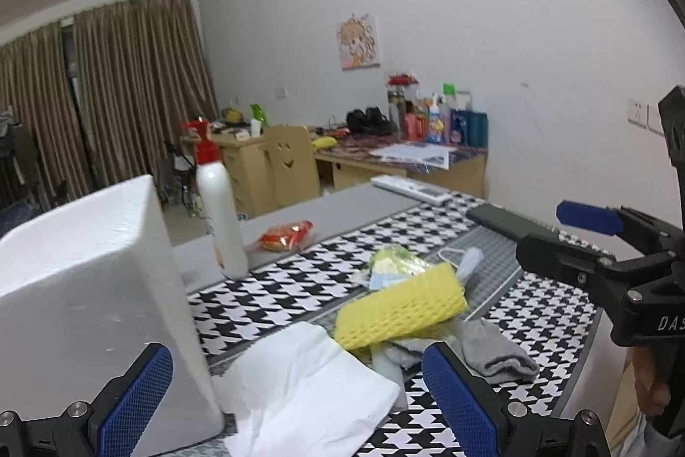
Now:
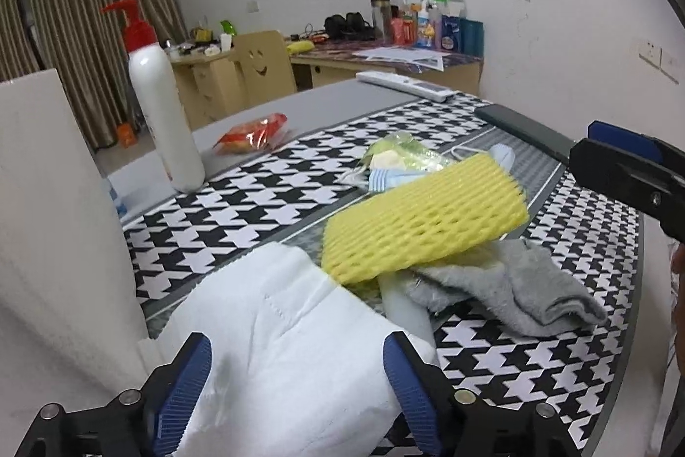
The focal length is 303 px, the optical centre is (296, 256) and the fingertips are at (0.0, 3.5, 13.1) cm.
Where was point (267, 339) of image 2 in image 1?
[298, 379]
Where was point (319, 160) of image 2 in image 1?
[336, 262]
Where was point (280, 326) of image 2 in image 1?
[306, 372]
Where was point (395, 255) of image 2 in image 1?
[379, 332]
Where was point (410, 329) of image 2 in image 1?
[389, 378]
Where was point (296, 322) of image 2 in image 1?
[316, 370]
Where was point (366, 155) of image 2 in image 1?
[371, 260]
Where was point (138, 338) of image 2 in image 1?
[210, 376]
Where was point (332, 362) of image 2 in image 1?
[337, 394]
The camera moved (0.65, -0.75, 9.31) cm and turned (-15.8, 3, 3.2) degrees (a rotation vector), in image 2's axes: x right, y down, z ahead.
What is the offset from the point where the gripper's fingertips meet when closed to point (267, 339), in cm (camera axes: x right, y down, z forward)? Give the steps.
Match in image 1: (298, 379)
Lens distortion: too large to triangulate
Estimated depth ≈ 13.6 cm
Right of the camera = (x − centre x) × depth / focal length = (267 − 296) × 13.6 / 303 = -1.3 cm
Down from the camera = (y − centre y) × depth / focal length = (339 − 256) × 13.6 / 303 = 3.7 cm
From the fingertips = (right, down, depth) − fingertips = (-1.3, 3.7, 13.6) − (0.0, 3.5, 13.1) = (-1.3, 0.2, 0.5) cm
Between the fingers? yes
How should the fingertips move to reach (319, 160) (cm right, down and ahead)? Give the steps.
Match in image 1: (336, 262)
Lens distortion: too large to triangulate
Estimated depth ≈ 27.9 cm
Right of the camera ≈ 2.2 cm
Down from the camera ≈ -9.3 cm
From the fingertips = (right, down, depth) − fingertips = (2.2, -9.3, 27.9) − (0.0, 3.5, 13.1) = (2.2, -12.8, 14.8) cm
Between the fingers? no
